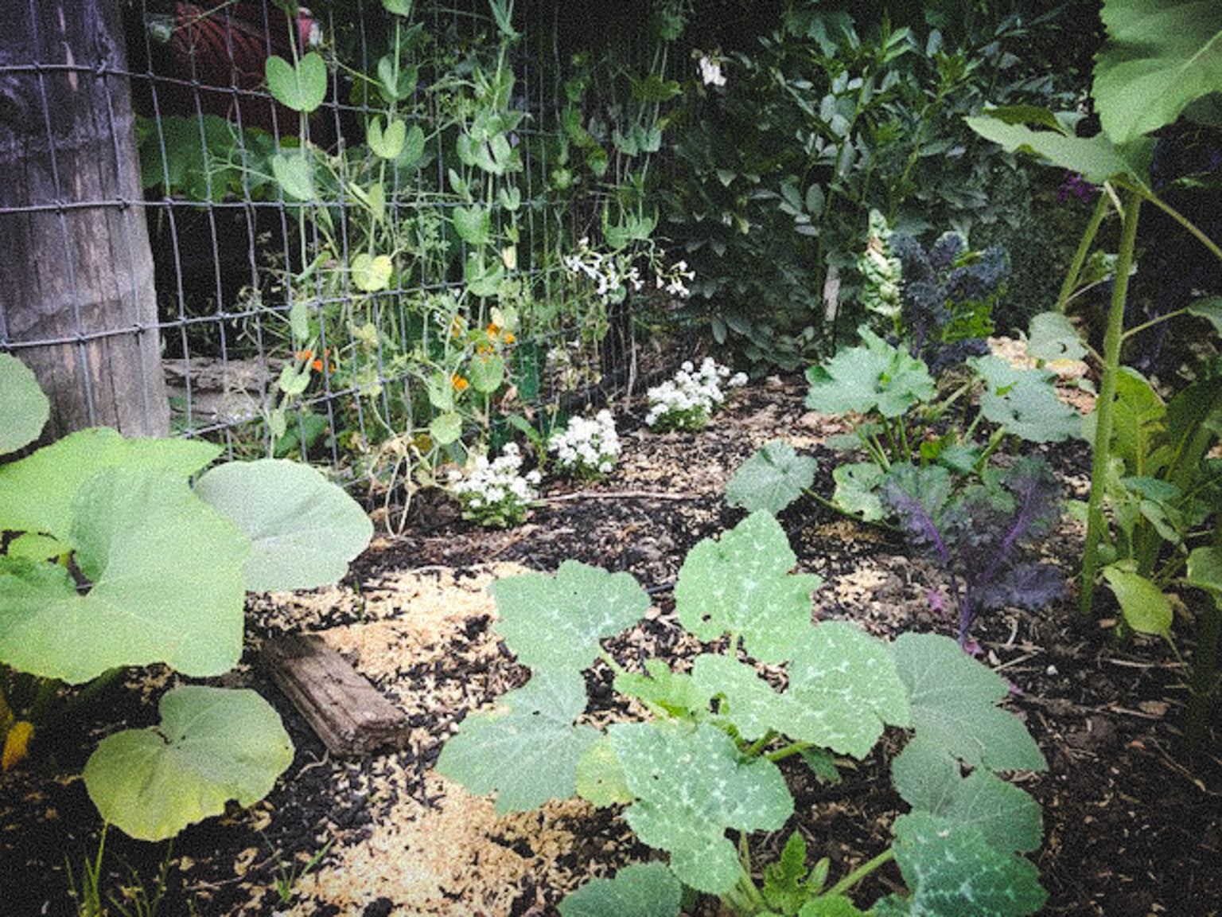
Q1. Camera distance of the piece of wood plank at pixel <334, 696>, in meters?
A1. 1.363 meters or so.

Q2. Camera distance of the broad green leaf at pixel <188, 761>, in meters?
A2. 1.163 meters or so.

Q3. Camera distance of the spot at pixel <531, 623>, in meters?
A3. 1.198 meters or so.

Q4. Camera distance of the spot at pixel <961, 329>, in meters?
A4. 1.819 meters or so.

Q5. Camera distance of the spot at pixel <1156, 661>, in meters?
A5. 1.484 meters or so.

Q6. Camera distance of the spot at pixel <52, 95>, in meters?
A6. 1.337 meters or so.

